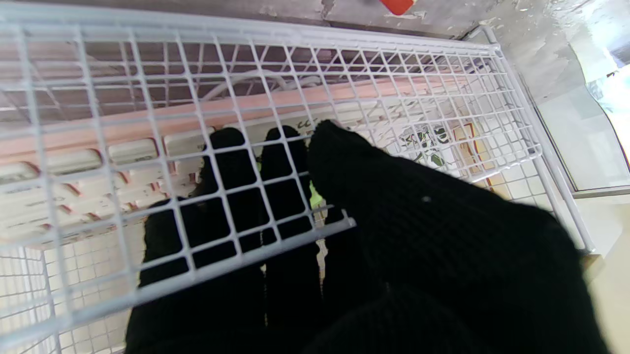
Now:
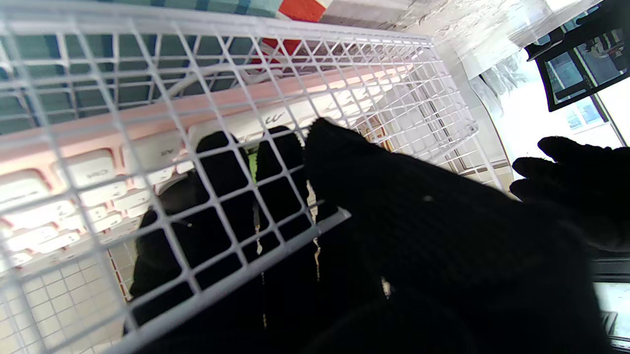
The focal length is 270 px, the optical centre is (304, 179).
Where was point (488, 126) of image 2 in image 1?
[610, 141]
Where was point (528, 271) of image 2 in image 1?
on the gripper
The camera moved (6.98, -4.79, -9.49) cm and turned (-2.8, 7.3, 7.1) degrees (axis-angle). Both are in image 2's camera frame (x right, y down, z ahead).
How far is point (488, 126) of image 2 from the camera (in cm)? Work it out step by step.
Match in image 1: (610, 141)
Lens distortion: too large to triangulate
Depth ≈ 77.2 cm
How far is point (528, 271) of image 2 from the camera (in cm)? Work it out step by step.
Match in image 1: it moves with the camera, so can't triangulate
Depth ≈ 4.6 cm
